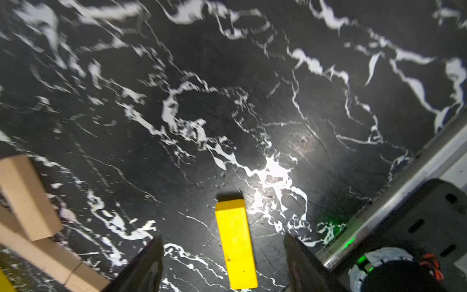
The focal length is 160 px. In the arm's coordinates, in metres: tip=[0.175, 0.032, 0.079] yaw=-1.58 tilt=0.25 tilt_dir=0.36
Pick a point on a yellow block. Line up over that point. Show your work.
Yellow block: pixel (231, 211)
Spot straight below the gripper: (234, 183)
Offset right in the image ≈ -0.002 m
Offset up in the image ≈ -0.021 m
Image right, in the arm's axes = (cos(yaw), sin(yaw)) = (cos(-1.58), sin(-1.58)) = (-0.009, -1.000)
Image up, in the arm's axes = (-sin(yaw), cos(yaw)) = (1.000, -0.009)
Move = offset right × image right + offset up × image up = -0.002 × (-0.009, -1.000) + (-0.021) × (1.000, -0.009) = (-0.021, 0.002) m
Goal = tip + move = (0.175, 0.032) + (-0.021, 0.002) = (0.154, 0.034) m
Distance to move = √((-0.021)² + 0.002²) = 0.021 m
Lined up before the move (within 0.02 m)? 0.021 ≥ 0.02, so no
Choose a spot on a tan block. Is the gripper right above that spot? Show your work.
Tan block: pixel (34, 218)
Spot straight below the gripper: (234, 183)
Offset right in the image ≈ -0.222 m
Offset up in the image ≈ -0.042 m
Image right, in the arm's axes = (cos(yaw), sin(yaw)) = (cos(-1.58), sin(-1.58)) = (-0.009, -1.000)
Image up, in the arm's axes = (-sin(yaw), cos(yaw)) = (1.000, -0.009)
Move = offset right × image right + offset up × image up = -0.222 × (-0.009, -1.000) + (-0.042) × (1.000, -0.009) = (-0.040, 0.222) m
Goal = tip + move = (0.175, 0.032) + (-0.040, 0.222) = (0.135, 0.254) m
Distance to move = √((-0.040)² + 0.222²) = 0.226 m
Lined up (within 0.02 m)? 0.226 ≥ 0.02, so no
